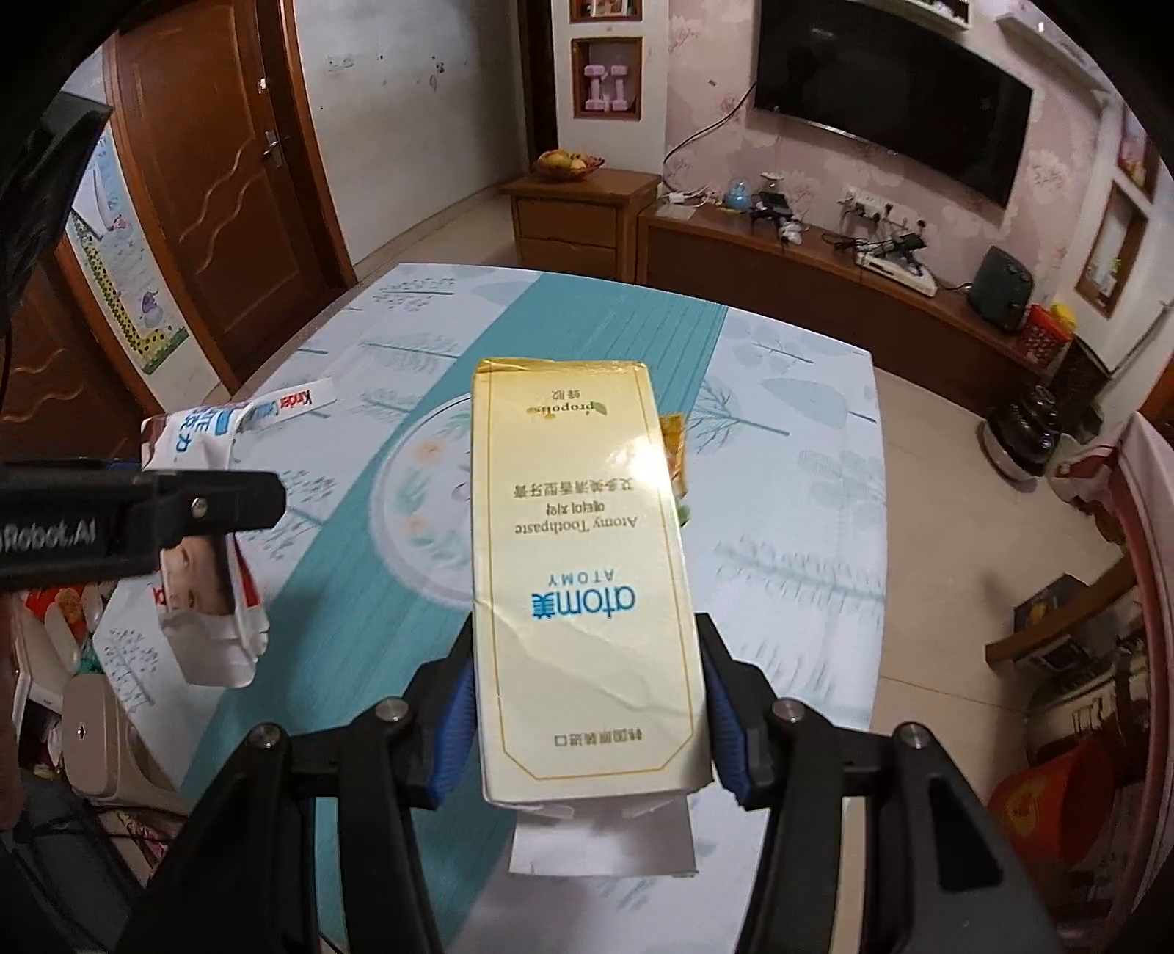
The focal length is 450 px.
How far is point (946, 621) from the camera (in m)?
0.856
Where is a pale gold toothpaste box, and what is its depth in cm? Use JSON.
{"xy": [580, 573], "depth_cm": 9.9}
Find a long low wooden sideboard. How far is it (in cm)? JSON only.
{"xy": [808, 272], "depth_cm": 122.8}
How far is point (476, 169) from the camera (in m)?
2.268
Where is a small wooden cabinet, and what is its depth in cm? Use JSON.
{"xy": [573, 213], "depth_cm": 129.9}
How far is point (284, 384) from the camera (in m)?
0.403
